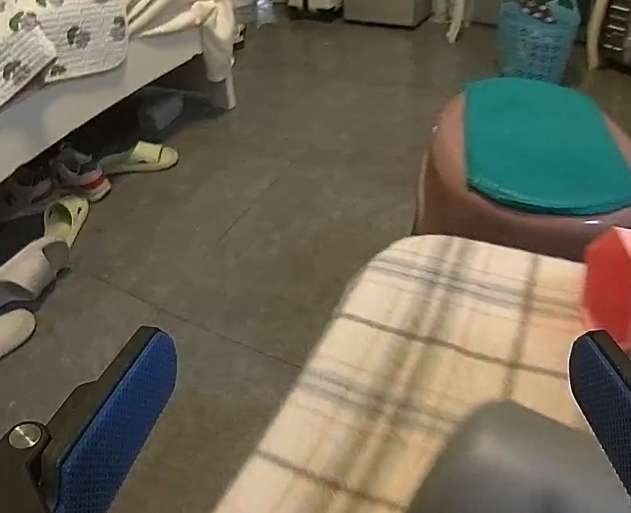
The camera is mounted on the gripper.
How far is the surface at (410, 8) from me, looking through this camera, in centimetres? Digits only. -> 221.8
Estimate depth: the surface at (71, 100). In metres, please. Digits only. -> 1.017
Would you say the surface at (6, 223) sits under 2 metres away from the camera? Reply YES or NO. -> YES
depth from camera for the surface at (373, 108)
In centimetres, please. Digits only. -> 161.8
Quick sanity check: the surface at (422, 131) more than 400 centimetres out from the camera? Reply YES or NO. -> NO
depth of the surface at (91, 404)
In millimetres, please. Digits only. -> 82
